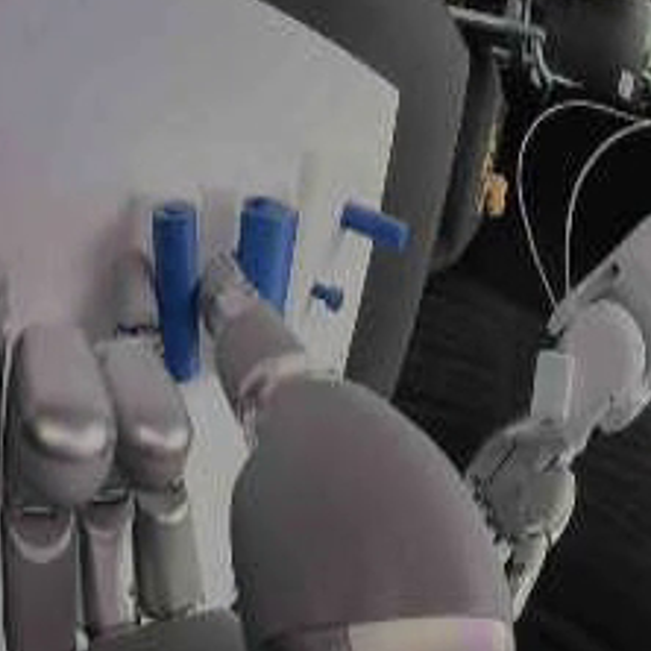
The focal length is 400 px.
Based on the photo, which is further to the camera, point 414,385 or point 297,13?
point 414,385

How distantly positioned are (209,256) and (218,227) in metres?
0.01

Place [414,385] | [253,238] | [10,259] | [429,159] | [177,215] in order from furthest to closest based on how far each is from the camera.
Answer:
1. [414,385]
2. [429,159]
3. [253,238]
4. [177,215]
5. [10,259]

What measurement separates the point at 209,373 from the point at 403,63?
0.28 metres

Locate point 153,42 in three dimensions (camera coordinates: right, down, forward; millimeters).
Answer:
(-50, -76, 109)

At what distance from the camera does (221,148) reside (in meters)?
0.15

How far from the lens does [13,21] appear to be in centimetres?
6.7

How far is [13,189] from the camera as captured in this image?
0.08 metres

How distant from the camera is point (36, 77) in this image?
7.7cm

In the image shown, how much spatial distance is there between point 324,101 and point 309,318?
0.11 meters

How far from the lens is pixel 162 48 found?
0.11 meters

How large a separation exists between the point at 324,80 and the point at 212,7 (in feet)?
0.29

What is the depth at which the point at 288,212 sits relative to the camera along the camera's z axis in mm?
158

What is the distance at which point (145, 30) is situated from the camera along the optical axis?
0.343 ft

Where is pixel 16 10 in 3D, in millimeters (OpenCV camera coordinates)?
(-70, -68, 67)

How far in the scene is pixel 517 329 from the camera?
7.986ft

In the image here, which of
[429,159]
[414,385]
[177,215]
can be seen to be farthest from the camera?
[414,385]

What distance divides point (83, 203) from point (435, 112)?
1.525ft

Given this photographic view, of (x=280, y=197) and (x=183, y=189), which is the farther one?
(x=280, y=197)

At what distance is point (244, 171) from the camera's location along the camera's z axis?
0.17m

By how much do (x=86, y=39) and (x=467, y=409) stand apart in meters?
1.71

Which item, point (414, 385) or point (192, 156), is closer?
point (192, 156)

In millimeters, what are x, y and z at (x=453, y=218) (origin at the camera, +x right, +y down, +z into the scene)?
(485, -319, 1473)
